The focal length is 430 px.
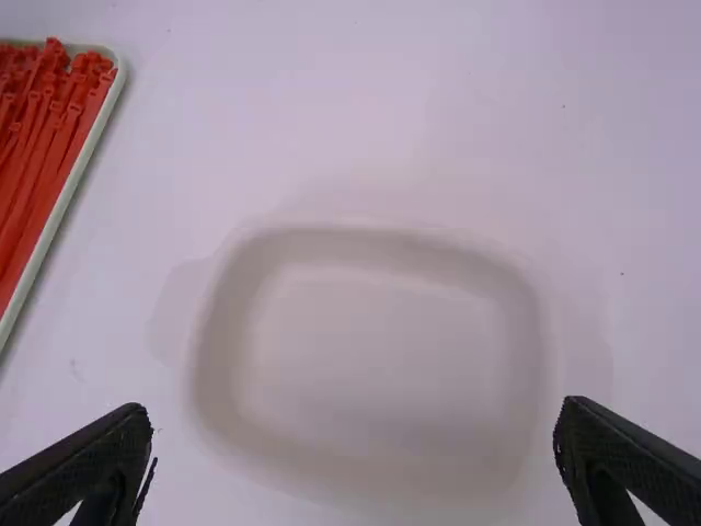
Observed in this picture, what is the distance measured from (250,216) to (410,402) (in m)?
0.163

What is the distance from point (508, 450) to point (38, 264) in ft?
1.063

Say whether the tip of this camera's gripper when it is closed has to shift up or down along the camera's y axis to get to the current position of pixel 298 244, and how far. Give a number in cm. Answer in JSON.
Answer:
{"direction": "up", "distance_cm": 4.9}

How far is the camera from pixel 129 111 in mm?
345

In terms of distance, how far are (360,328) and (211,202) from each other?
0.466 feet

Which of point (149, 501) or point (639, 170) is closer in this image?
point (149, 501)

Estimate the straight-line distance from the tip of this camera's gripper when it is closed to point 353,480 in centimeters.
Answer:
15.0

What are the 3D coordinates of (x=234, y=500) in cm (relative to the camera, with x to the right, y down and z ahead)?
(-6.5, 13.0, 23.9)

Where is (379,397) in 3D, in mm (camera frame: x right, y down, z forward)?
(16, 74, 248)

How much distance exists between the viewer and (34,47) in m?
0.363

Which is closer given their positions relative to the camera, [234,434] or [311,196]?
[234,434]

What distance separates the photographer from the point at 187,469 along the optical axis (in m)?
0.247

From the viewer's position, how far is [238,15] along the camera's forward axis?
37.1 centimetres

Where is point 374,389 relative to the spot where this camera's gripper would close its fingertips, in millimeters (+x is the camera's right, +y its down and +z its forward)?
(12, 36, 155)

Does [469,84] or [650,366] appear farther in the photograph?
[469,84]

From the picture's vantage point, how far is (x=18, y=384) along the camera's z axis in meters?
0.275

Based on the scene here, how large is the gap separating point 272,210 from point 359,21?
184 millimetres

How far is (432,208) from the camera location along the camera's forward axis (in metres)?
0.288

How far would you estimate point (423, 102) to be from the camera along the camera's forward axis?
1.045ft

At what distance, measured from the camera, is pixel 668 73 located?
30.6 cm

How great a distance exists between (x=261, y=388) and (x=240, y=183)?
0.478 feet

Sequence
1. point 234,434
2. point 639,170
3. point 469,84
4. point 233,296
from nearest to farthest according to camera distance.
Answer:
1. point 234,434
2. point 233,296
3. point 639,170
4. point 469,84

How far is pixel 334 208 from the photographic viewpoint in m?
0.295

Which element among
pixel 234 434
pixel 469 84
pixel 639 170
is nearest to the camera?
pixel 234 434

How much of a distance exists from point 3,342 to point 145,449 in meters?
0.263

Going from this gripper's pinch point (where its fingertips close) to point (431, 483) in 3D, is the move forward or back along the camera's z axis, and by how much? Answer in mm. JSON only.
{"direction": "forward", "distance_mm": 126}

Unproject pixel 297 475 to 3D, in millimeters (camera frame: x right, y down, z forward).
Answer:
(-28, 105, 216)
